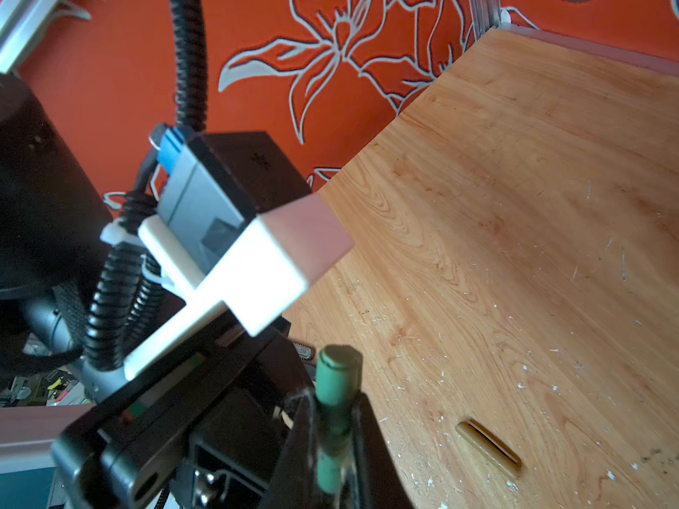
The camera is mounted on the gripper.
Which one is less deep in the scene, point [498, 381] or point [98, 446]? point [98, 446]
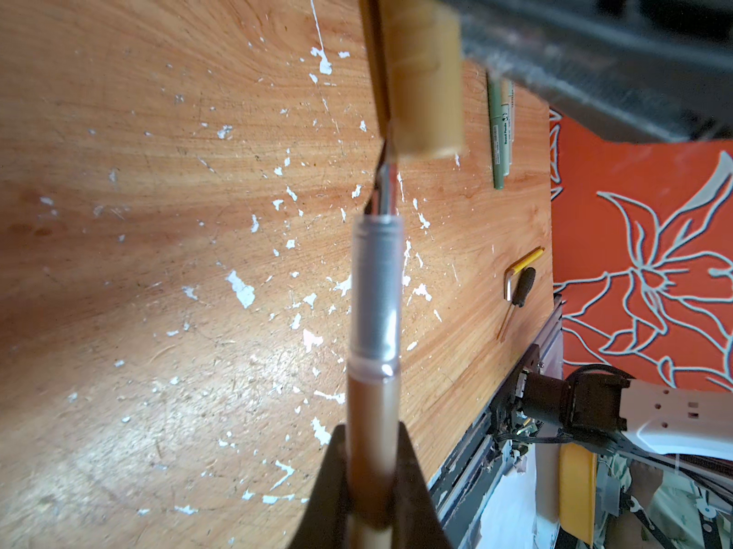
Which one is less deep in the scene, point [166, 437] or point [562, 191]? point [166, 437]
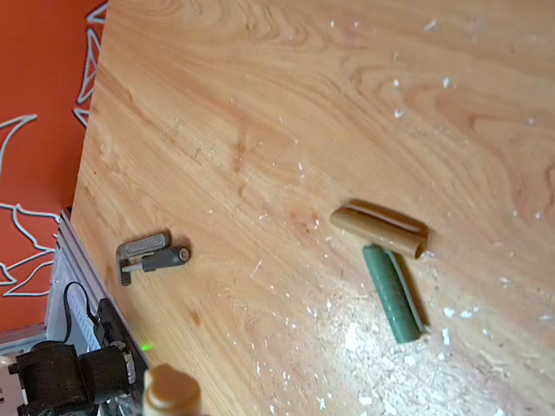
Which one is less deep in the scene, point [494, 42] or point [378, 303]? point [494, 42]
